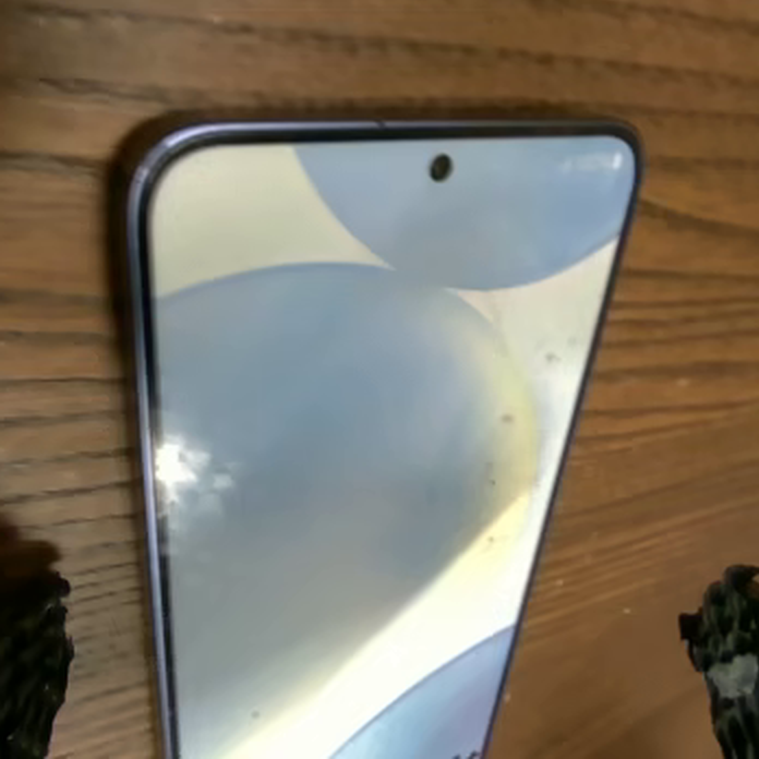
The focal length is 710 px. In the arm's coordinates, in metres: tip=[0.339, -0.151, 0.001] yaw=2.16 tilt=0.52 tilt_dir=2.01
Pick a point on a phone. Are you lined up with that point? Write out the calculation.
Phone: pixel (376, 258)
Spot straight below the gripper: (301, 550)
Gap right in the image: about 0.012 m
Gap up in the image: about 0.044 m
Image right, in the arm's axes = (cos(yaw), sin(yaw)) = (cos(2.16), sin(2.16)) = (-0.556, 0.831)
Image up, in the arm's axes = (-sin(yaw), cos(yaw)) = (-0.831, -0.556)
Move = gap right * image right + gap up * image up = 0.012 * (-0.556, 0.831) + 0.044 * (-0.831, -0.556) = (-0.043, -0.014) m
Goal = tip + move = (0.339, -0.151) + (-0.043, -0.014) = (0.296, -0.165) m
Length of the move = sqrt((-0.043)^2 + (-0.014)^2) = 0.045 m
Lined up (within 0.02 m)? 0.045 >= 0.02, so no
